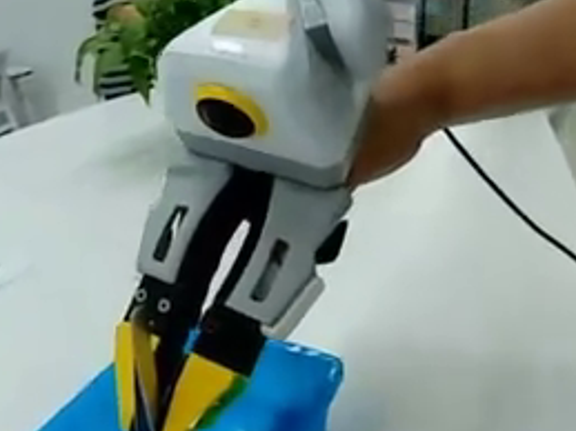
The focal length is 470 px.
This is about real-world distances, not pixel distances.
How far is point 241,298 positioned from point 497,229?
17.52 inches

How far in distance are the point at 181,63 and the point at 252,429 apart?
21.8cm

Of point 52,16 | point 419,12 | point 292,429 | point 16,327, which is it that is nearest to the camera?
point 292,429

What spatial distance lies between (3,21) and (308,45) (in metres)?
3.509

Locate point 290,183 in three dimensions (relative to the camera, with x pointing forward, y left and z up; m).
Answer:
(0.196, -0.001, 0.014)

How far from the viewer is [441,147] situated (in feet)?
2.804

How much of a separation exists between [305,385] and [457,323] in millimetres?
169

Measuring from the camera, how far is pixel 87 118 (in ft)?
3.489

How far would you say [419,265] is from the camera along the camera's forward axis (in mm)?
459

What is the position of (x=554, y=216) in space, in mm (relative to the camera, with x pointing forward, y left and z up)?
(578, -370, 5)

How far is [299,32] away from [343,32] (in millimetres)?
15

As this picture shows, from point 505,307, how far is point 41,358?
1.310 ft

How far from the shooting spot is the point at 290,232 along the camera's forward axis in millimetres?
190

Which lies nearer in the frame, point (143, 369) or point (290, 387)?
point (143, 369)

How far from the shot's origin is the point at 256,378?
0.933 ft

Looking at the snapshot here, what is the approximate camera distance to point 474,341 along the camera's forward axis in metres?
0.350

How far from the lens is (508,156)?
824 mm

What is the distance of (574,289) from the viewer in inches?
16.40

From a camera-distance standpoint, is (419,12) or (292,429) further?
(419,12)

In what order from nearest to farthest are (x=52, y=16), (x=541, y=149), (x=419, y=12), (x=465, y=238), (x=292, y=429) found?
1. (x=292, y=429)
2. (x=465, y=238)
3. (x=541, y=149)
4. (x=52, y=16)
5. (x=419, y=12)

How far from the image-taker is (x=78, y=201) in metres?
0.598

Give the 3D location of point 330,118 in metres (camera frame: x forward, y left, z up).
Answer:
(0.159, -0.014, 0.033)

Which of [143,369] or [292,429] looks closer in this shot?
[143,369]
